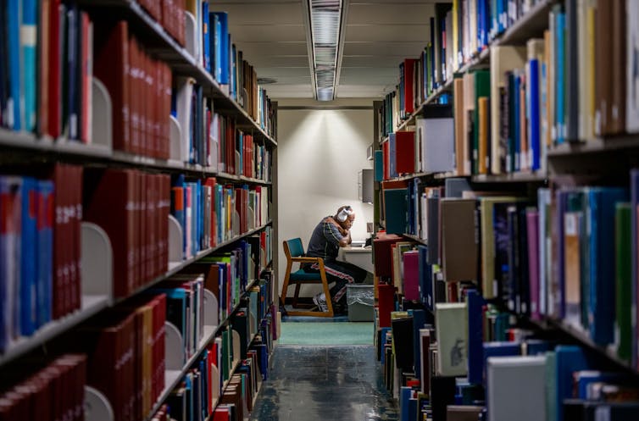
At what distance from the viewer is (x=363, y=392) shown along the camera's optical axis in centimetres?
530

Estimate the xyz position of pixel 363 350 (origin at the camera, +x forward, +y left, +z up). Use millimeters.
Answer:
(6645, -407, -1305)

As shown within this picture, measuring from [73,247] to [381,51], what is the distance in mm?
4635

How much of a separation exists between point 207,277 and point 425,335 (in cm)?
118

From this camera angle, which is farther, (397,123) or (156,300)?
(397,123)

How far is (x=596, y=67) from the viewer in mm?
1436

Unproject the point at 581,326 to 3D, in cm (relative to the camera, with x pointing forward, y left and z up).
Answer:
(155, -57, -25)

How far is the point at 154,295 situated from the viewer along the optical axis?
94.0 inches

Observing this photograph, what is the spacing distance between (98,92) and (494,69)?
120cm

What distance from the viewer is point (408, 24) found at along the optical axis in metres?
4.96

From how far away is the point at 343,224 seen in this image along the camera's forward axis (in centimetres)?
855

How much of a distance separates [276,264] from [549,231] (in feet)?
20.4

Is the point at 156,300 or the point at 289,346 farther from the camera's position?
the point at 289,346

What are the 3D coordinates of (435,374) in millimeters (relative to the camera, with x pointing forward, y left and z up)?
(3377, -549, -780)

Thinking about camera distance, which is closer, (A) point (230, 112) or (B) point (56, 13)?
(B) point (56, 13)

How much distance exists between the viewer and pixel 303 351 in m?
6.62

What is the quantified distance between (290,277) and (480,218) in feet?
19.6

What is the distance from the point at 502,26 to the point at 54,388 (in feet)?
5.73

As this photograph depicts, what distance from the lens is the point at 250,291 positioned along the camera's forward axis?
5020 millimetres

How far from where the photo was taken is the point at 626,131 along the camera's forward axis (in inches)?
52.9

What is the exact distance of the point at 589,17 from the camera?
147cm

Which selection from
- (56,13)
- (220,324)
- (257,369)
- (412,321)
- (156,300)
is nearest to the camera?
(56,13)

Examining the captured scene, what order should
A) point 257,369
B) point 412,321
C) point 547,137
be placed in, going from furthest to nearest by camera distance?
point 257,369 → point 412,321 → point 547,137
